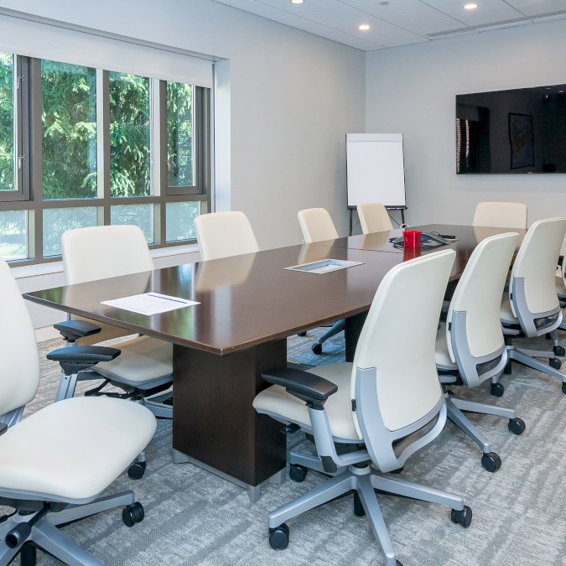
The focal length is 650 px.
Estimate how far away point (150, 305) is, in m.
2.447
